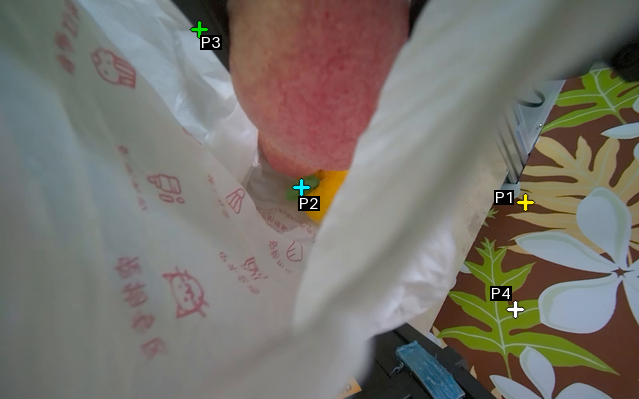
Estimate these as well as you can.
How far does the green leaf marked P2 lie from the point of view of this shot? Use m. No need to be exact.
0.20 metres.
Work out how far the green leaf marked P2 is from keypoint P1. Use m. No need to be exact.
0.57 metres.
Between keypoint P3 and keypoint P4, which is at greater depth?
Keypoint P4.
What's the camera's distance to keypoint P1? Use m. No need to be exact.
0.50 metres.
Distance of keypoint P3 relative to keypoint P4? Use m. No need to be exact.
0.61 metres.
